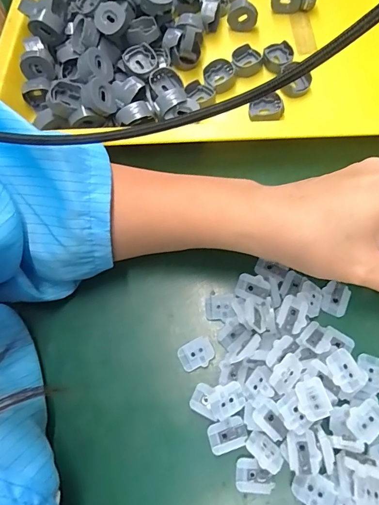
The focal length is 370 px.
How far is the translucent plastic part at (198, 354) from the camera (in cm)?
23.4
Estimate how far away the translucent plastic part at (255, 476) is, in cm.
20.5
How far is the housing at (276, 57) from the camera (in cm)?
33.3
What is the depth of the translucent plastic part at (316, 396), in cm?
20.5
